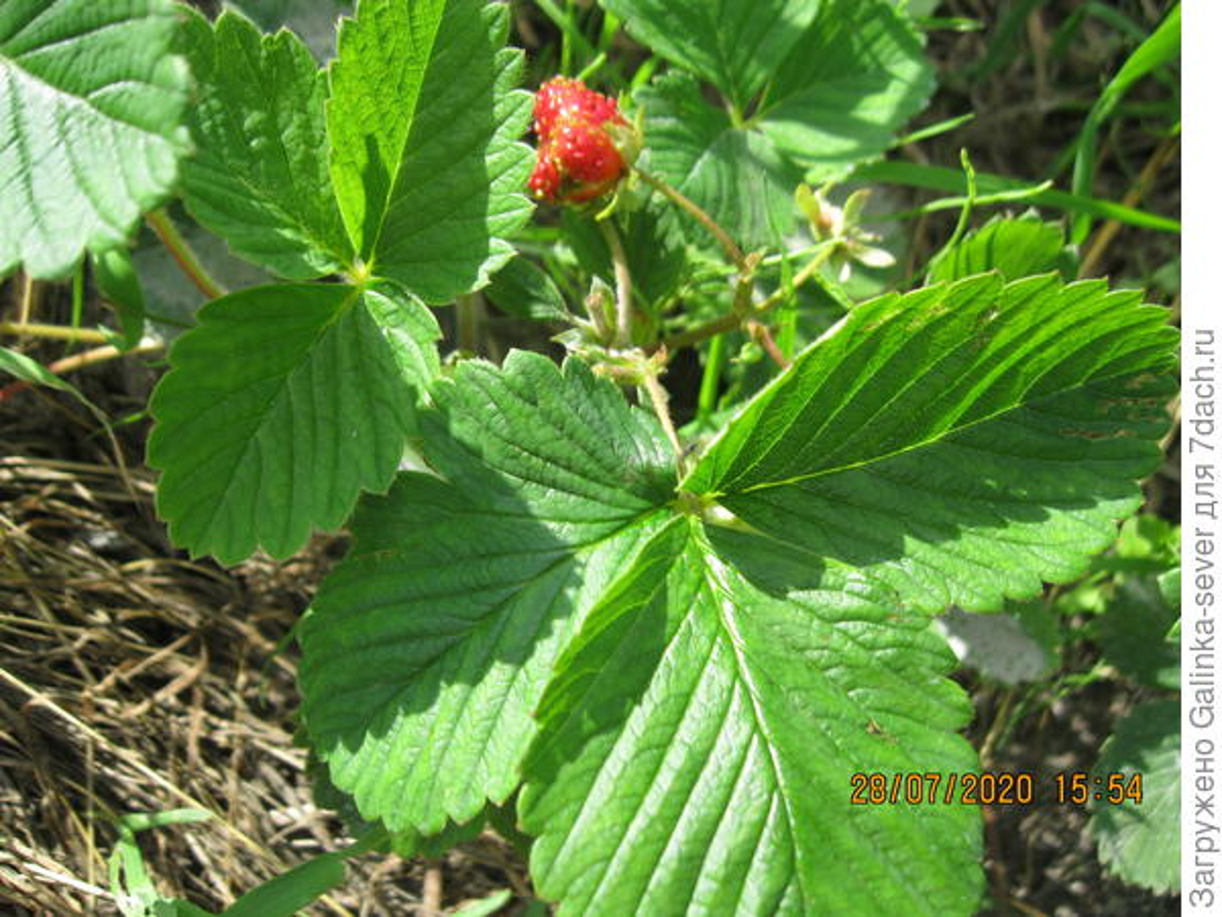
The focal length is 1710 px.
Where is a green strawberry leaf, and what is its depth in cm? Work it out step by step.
Position in the image: (730, 600)
Edge pixels: (332, 777), (1170, 386)
Span in pixels = √((1170 − 332)² + (777 − 386)²) = 925 px
Actual span ≈ 10.6 cm
Distance = focal length × actual span ÷ span in pixels = 1710 × 10.6 ÷ 925 = 19.6 cm
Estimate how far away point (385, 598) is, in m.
0.197
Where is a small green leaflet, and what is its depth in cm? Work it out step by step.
Position in the image: (958, 439)
Edge pixels: (685, 488), (1174, 386)
Span in pixels = √((1174 − 685)² + (488 − 386)²) = 500 px
Actual span ≈ 5.8 cm
Distance = focal length × actual span ÷ span in pixels = 1710 × 5.8 ÷ 500 = 19.8 cm
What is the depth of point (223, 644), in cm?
24.6
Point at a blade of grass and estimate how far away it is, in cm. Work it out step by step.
Position in the image: (1001, 186)
Edge pixels: (858, 170), (1176, 223)
Span in pixels = √((1176 − 858)² + (223 − 170)²) = 322 px
Actual span ≈ 4.8 cm
Distance = focal length × actual span ÷ span in pixels = 1710 × 4.8 ÷ 322 = 25.5 cm
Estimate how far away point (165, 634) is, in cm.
24.4
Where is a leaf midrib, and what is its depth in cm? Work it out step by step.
Position in the image: (937, 437)
Edge pixels: (709, 494), (1153, 367)
Span in pixels = √((1153 − 709)² + (494 − 367)²) = 462 px
Actual span ≈ 5.4 cm
Distance = focal length × actual span ÷ span in pixels = 1710 × 5.4 ÷ 462 = 20.0 cm
